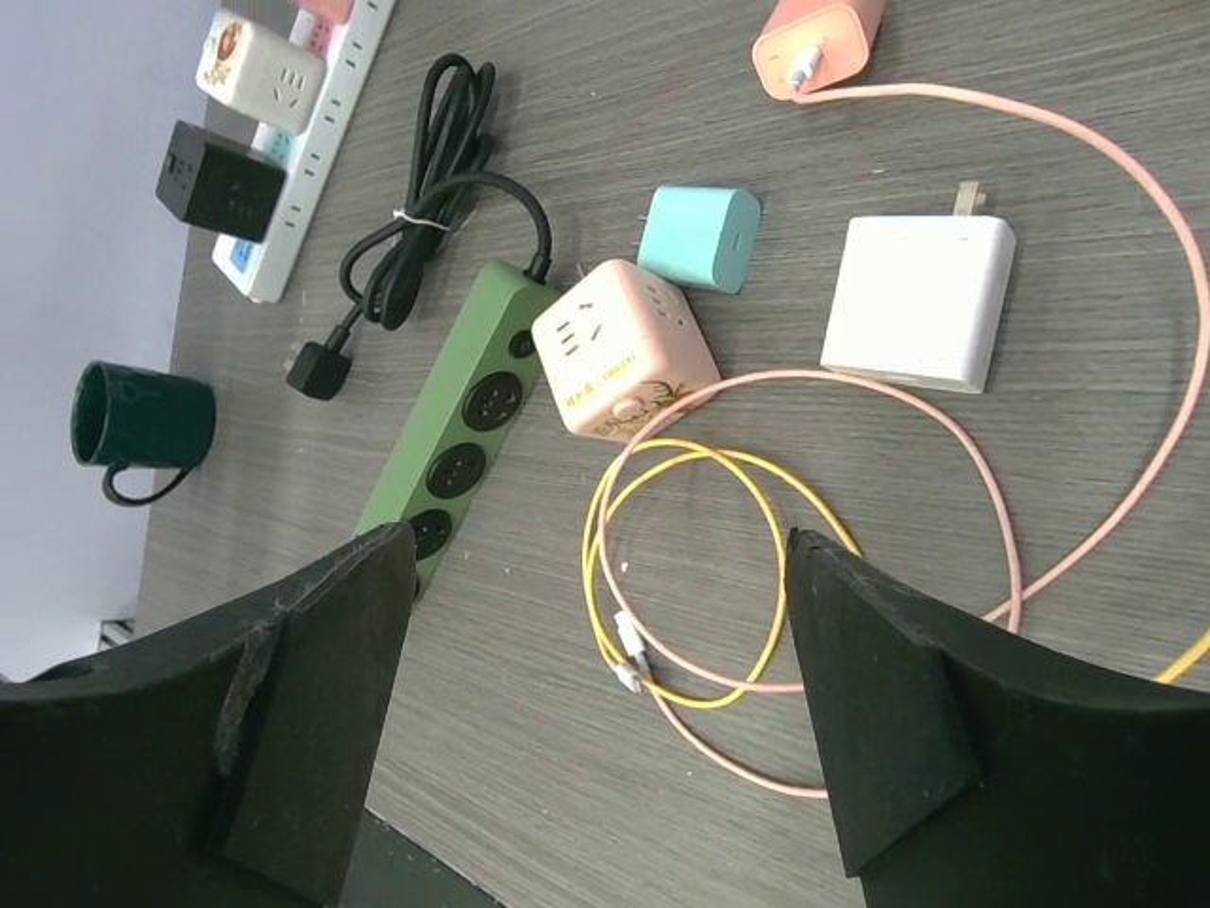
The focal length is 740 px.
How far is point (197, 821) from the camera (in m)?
0.07
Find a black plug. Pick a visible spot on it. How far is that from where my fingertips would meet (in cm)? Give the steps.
Where the fingertips would meet: pixel (593, 543), depth ≈ 14.9 cm
Black plug: pixel (212, 182), depth ≈ 52.1 cm
Forward = object depth − fingertip depth = 52.1 − 14.9 = 37.2 cm
Right of the fingertips ≈ -27.8 cm
Down from the fingertips ≈ -21.0 cm
Total distance = √(forward² + right² + down²) = √(37.2² + (-27.8)² + (-21.0)²) = 51.0 cm
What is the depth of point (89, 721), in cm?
5.7
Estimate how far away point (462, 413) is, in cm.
38.3
